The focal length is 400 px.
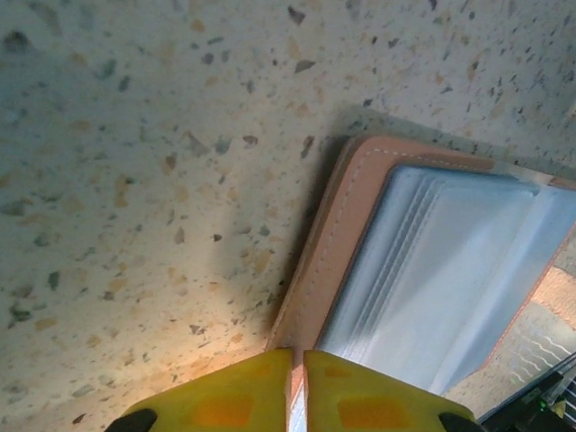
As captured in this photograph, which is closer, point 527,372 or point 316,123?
point 316,123

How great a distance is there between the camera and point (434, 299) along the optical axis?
0.115m

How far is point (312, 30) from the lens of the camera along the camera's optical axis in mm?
62

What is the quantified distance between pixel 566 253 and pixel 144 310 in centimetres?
23.9

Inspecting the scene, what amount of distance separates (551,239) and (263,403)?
14.6 cm

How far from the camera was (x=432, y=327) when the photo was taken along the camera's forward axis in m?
0.123

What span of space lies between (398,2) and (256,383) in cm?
7.3

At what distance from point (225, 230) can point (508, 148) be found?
9.4 cm

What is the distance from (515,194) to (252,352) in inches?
3.37

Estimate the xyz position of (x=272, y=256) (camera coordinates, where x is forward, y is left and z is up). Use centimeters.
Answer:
(8.1, 0.3, -0.8)

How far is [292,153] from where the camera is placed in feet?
0.233

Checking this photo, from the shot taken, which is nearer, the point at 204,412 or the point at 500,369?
the point at 204,412

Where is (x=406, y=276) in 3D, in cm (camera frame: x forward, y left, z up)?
(9.9, -3.0, -1.5)

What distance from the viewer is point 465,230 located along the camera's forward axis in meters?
0.105

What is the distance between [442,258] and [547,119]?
6.2 cm

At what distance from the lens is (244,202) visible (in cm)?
7.0

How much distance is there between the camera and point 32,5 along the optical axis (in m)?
0.042

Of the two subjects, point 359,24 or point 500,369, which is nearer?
point 359,24

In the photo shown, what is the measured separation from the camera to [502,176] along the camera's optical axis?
111mm

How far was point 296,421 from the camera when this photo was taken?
0.335ft

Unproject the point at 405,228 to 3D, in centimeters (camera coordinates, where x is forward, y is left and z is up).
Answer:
(8.9, -2.7, -0.3)

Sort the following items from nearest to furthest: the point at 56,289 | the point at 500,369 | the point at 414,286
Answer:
the point at 56,289 → the point at 414,286 → the point at 500,369

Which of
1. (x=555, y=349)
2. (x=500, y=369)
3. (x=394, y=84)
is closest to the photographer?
(x=394, y=84)
